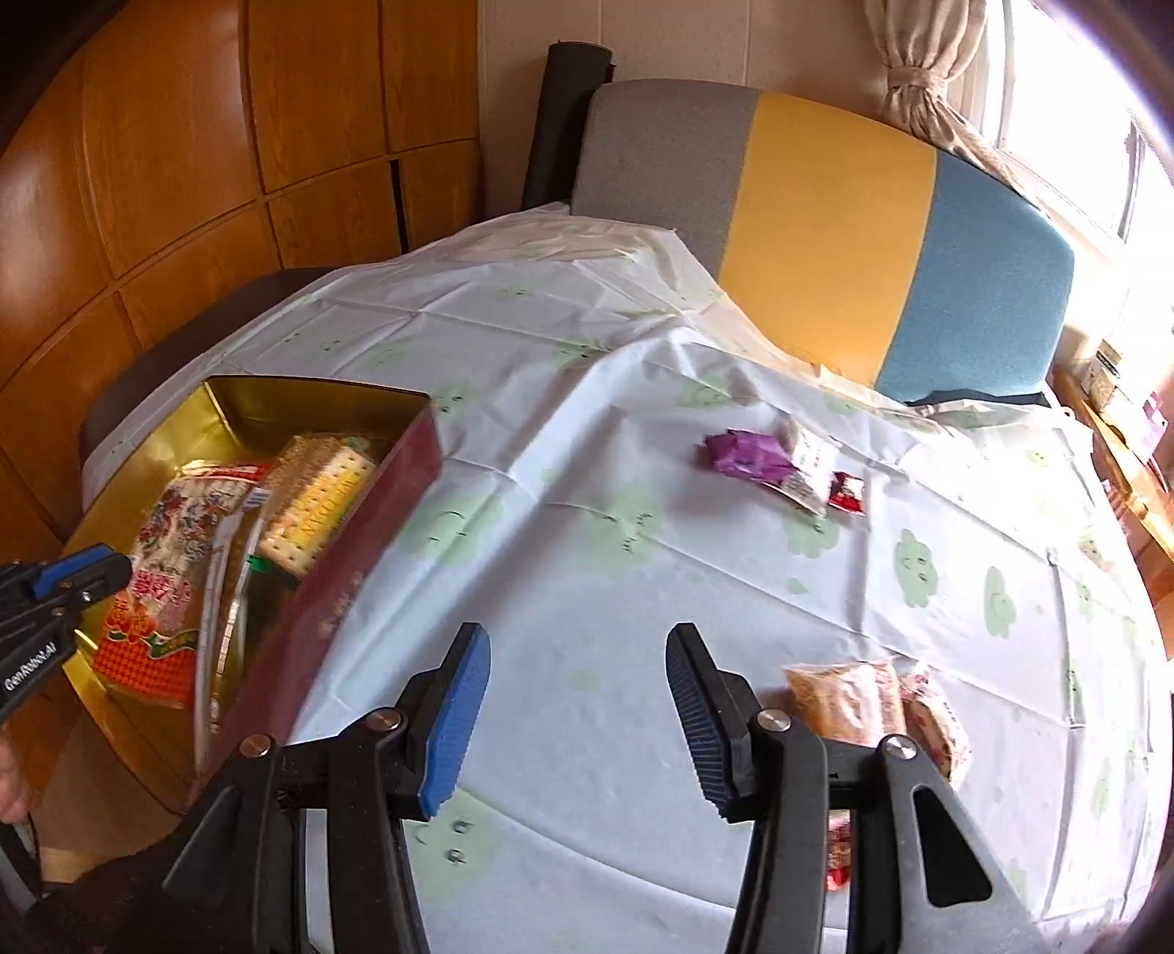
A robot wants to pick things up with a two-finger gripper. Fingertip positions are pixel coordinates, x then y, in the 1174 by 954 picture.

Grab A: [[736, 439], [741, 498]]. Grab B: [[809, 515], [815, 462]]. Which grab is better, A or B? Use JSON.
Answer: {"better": "A", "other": "misses"}

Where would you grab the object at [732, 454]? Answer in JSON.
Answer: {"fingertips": [[696, 443], [803, 488]]}

